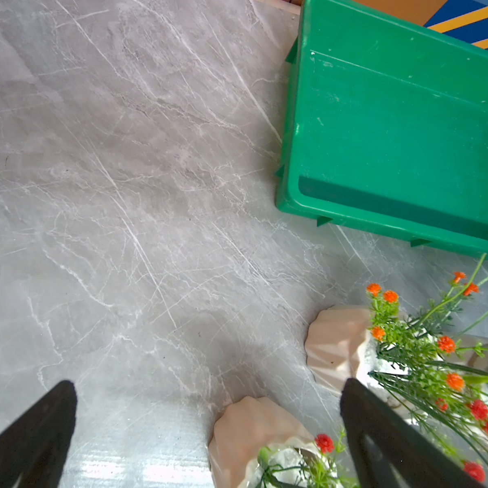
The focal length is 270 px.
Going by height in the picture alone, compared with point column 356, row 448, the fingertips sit higher.
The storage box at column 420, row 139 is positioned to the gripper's right.
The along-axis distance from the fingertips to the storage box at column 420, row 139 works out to 32.9 cm.
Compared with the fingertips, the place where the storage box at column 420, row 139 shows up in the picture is higher.
